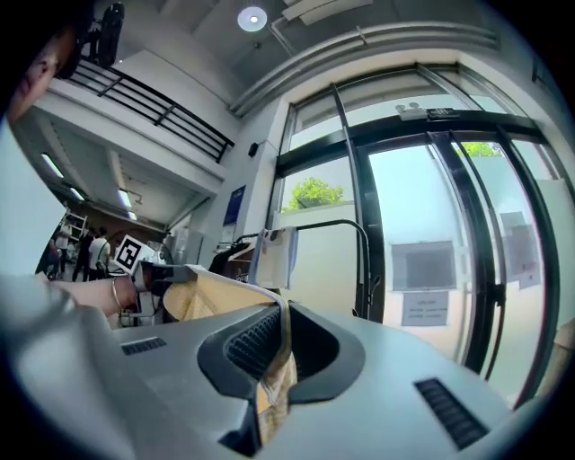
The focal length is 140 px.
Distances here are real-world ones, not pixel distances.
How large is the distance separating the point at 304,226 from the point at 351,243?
17.88 inches

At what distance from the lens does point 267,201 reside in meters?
1.451

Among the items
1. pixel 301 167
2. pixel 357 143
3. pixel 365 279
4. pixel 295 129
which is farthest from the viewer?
pixel 295 129

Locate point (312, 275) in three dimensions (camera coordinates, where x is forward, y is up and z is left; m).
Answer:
(1.094, -0.336, -0.206)

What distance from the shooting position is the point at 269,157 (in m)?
1.525

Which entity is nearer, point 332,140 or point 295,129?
point 332,140

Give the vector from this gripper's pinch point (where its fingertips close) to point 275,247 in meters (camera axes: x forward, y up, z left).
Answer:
(0.698, -0.022, 0.064)

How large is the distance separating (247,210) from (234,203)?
345mm

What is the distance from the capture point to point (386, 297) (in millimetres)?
699

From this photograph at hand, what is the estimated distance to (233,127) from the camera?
99.00 inches

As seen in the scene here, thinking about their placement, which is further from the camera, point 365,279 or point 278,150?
point 278,150

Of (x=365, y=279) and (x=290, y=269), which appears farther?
(x=290, y=269)

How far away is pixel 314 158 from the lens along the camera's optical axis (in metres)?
1.367

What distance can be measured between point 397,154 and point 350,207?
635mm

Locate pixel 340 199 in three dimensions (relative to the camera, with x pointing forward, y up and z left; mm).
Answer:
(1131, 317, -464)

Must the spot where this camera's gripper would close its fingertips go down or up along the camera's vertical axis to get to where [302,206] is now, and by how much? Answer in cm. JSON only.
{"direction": "up", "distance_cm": 34.7}

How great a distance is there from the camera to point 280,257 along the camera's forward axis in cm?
74.7

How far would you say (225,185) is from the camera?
1846mm

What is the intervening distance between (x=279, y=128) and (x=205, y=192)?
154.9 cm

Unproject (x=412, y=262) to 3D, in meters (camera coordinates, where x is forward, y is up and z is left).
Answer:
(0.658, -0.173, -0.779)

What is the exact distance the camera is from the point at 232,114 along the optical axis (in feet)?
8.144

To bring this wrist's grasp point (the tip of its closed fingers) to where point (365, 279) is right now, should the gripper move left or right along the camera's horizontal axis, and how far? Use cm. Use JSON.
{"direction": "right", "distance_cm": 31.6}

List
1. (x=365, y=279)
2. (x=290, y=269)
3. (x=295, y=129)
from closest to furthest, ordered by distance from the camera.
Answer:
(x=365, y=279)
(x=290, y=269)
(x=295, y=129)

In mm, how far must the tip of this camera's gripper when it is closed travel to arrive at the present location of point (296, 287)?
1110

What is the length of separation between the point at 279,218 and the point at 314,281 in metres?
0.749

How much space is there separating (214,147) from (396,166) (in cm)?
281.5

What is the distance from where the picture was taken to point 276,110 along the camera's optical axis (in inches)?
70.37
